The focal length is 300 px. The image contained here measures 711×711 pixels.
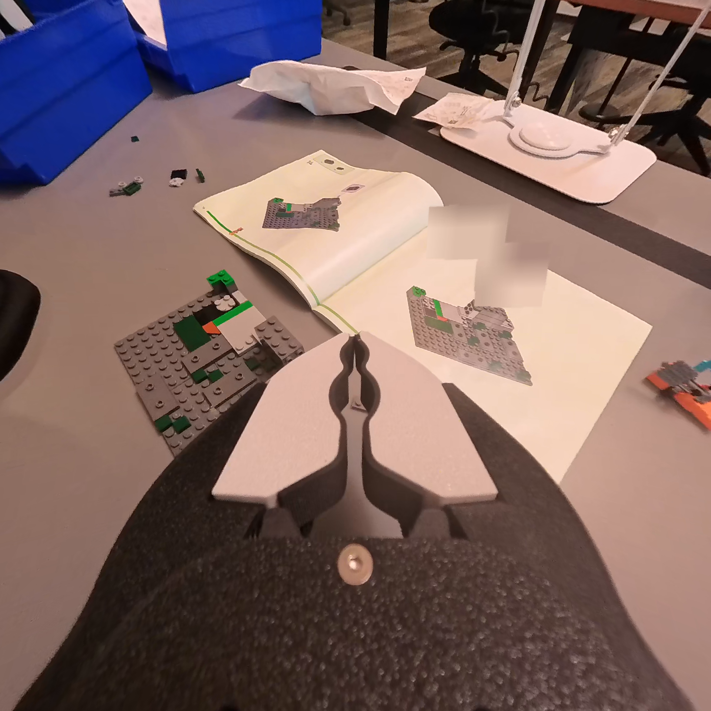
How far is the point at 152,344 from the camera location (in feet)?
0.72

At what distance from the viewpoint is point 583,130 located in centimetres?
38.8

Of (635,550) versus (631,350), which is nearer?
(635,550)

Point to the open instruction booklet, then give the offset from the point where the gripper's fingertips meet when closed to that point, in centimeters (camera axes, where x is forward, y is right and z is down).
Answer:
(384, 246), offset (12.4, 2.6, -9.0)

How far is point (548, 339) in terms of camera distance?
22.5 centimetres

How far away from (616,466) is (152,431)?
286 mm

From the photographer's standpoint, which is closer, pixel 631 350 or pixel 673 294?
pixel 631 350

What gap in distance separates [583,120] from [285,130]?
2560 millimetres

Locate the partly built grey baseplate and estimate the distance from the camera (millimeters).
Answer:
(165, 357), 214 millimeters

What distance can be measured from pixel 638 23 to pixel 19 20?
192.0cm

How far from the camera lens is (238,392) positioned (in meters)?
0.20

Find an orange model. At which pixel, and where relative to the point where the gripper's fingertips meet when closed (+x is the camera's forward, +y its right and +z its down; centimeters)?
(688, 388), offset (4.4, 21.0, 2.9)

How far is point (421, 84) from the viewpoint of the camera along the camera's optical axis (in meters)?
0.48

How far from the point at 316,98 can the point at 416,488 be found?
1.641ft

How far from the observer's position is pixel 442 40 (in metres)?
2.83

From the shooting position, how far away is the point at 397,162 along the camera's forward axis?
14.12 inches

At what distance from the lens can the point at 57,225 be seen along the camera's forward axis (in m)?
0.30

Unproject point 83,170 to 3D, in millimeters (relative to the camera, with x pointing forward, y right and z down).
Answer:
(349, -318, -217)

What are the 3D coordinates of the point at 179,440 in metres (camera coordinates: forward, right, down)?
(0.184, -0.108, 0.052)

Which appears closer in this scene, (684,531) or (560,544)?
(560,544)
